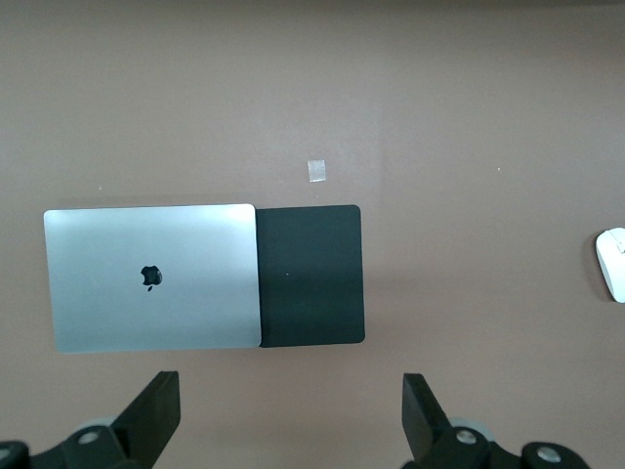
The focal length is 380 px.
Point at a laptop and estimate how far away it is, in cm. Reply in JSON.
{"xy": [146, 277], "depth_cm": 54.3}
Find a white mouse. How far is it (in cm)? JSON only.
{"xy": [610, 241], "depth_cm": 54.6}
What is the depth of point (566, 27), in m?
0.533
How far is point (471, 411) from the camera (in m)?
0.578
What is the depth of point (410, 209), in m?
0.552
